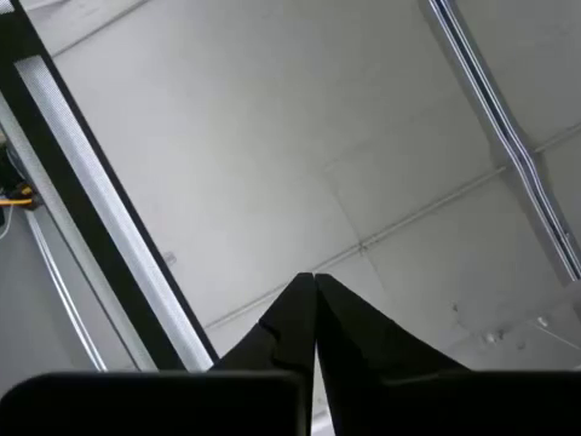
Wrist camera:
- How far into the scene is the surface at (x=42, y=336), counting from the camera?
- About 66.9 cm
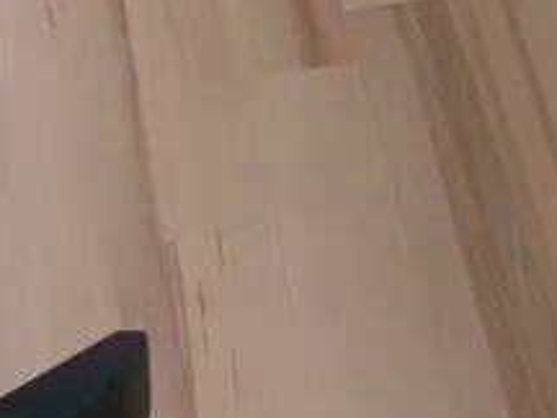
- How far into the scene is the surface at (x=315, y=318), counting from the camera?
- About 31.1 cm
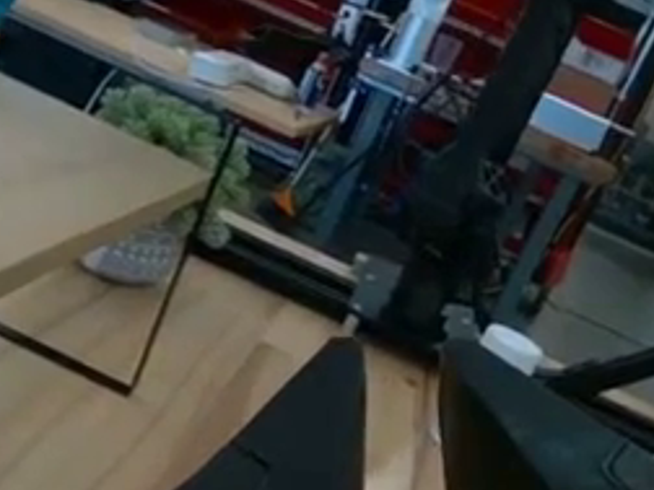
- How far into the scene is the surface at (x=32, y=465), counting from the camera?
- About 41.4 cm
